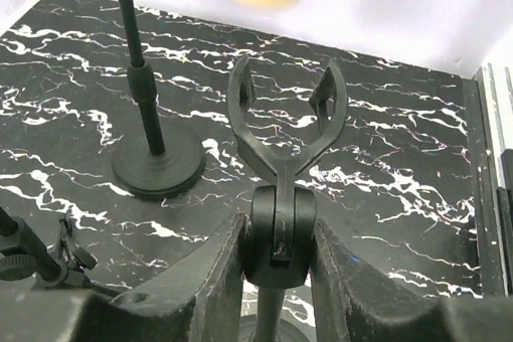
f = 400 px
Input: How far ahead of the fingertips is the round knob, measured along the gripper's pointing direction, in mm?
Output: 27 mm
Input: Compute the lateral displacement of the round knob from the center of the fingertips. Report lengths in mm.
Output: 160 mm to the left
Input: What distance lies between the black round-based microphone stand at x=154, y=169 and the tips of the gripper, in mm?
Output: 340 mm
